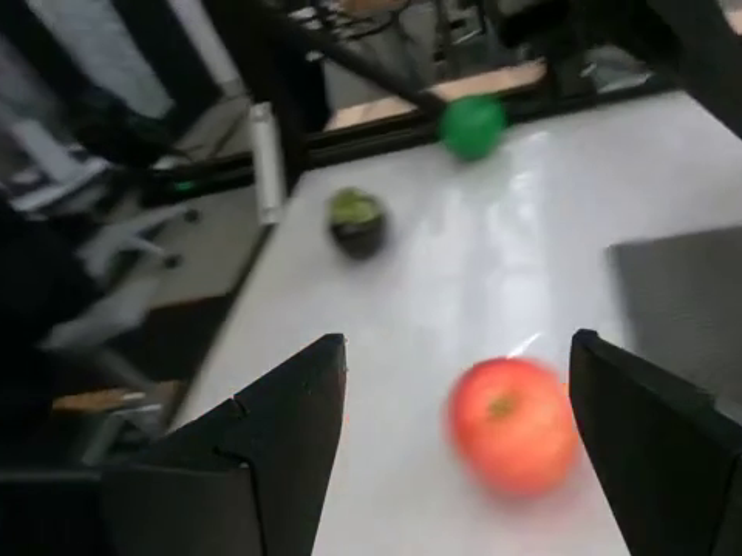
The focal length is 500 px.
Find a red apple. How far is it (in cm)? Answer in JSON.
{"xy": [513, 434], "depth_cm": 25.3}
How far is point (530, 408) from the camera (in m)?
0.26
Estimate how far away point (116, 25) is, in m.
3.03
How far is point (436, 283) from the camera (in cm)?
45.8
